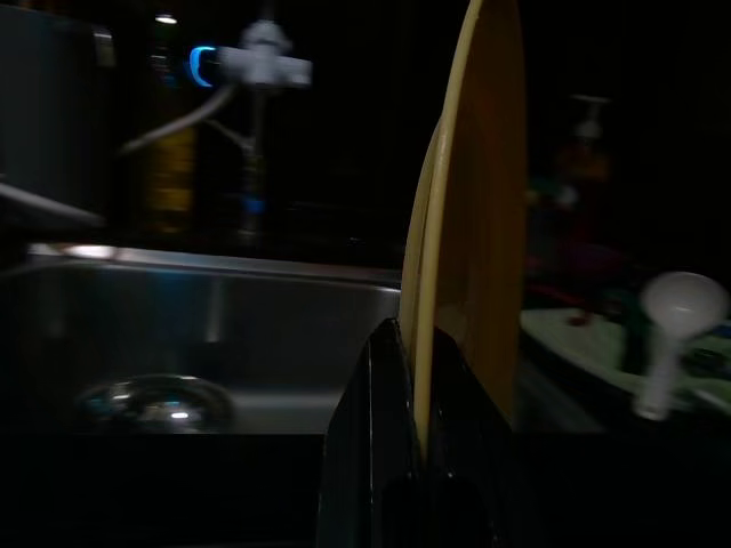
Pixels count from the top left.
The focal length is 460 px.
| the spot at pixel column 186, row 190 depth | 645 mm |
| the faucet located at column 257, row 69 depth | 442 mm |
| the spot at pixel column 185, row 81 depth | 604 mm |
| the spot at pixel column 682, row 303 depth | 500 mm |
| the spot at pixel column 81, row 297 depth | 566 mm |
